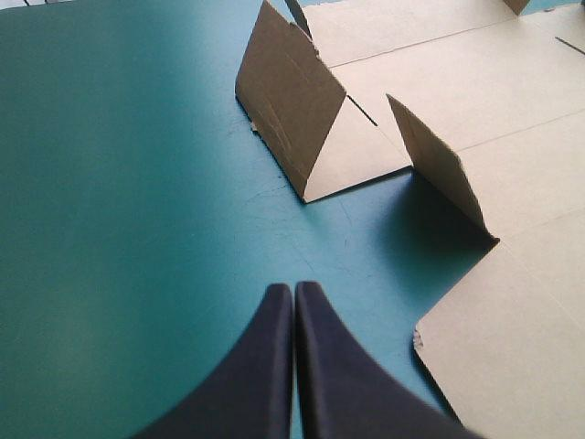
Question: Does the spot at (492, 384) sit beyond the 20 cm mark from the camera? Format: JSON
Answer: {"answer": true}

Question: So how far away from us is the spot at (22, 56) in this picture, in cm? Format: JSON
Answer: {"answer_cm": 54.7}

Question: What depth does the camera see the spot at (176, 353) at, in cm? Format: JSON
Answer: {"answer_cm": 27.4}

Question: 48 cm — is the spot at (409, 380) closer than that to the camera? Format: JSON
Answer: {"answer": true}

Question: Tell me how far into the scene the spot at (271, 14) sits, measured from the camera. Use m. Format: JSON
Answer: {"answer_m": 0.405}

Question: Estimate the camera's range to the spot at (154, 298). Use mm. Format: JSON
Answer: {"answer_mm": 301}

